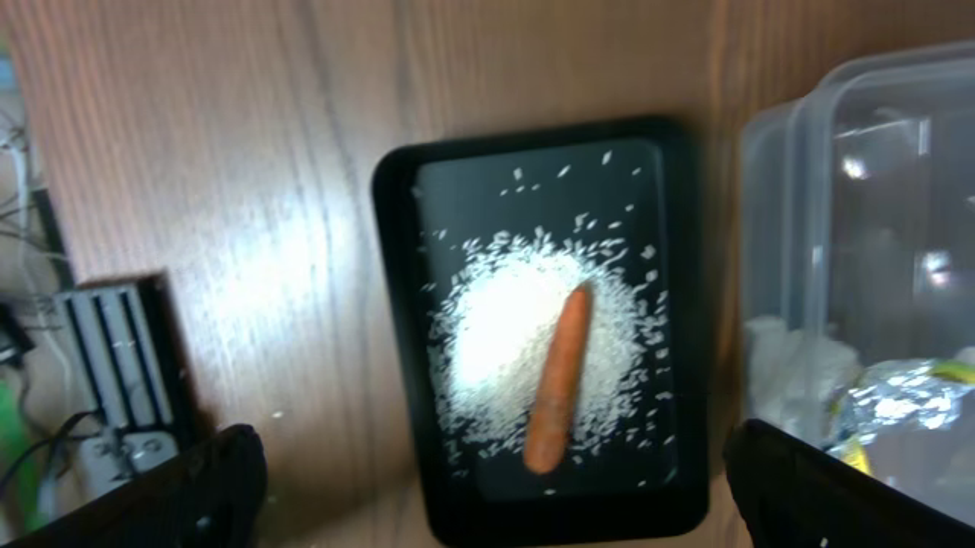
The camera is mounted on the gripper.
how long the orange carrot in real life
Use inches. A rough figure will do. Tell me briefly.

It's about 5 inches long.

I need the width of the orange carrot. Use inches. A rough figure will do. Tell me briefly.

roughly 1 inch

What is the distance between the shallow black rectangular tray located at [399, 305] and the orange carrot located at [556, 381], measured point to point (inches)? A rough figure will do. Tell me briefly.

About 5 inches.

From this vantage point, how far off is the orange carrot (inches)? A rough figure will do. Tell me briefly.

It's about 13 inches away.

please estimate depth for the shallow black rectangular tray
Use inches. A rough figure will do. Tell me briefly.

Approximately 13 inches.

